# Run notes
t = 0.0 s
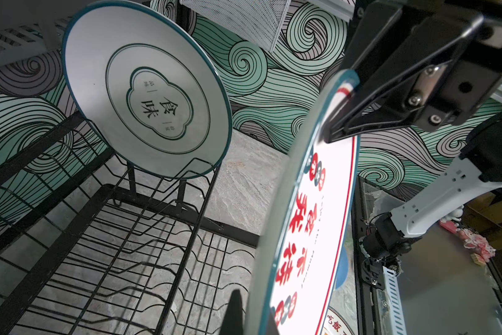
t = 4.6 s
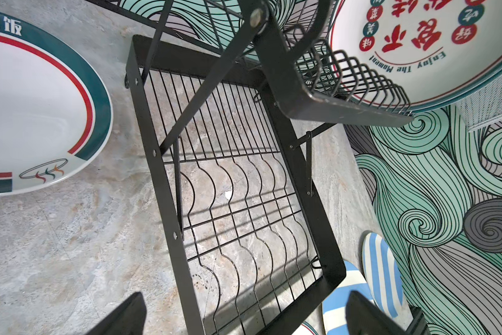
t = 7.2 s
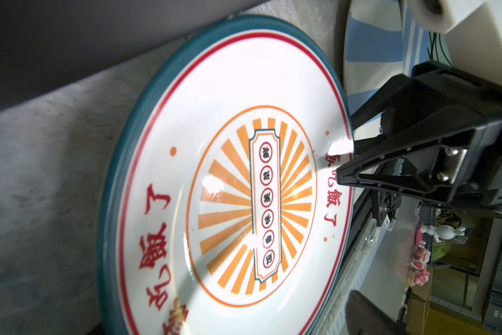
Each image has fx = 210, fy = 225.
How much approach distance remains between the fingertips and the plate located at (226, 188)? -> 0.039 m
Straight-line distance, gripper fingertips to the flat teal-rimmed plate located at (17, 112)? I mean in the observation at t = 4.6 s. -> 0.305 m
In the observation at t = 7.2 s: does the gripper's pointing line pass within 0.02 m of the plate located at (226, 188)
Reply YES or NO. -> NO
